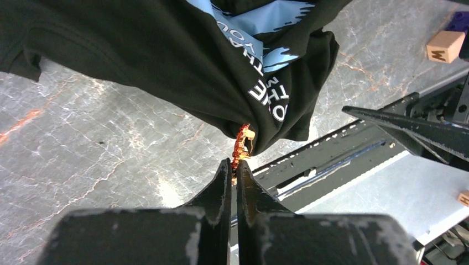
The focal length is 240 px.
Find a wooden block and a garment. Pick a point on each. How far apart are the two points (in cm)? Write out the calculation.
Wooden block: pixel (443, 46), depth ≈ 32.6 cm
Garment: pixel (233, 58), depth ≈ 14.9 cm
Difference in the image plane ≈ 29.5 cm
Depth difference = 32.6 − 14.9 = 17.7 cm
Straight-line distance = √(difference in the image plane² + depth difference²) = √(29.5² + 17.7²) = 34.4 cm
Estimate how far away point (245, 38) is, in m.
0.168
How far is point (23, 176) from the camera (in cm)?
21.4
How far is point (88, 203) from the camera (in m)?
0.251
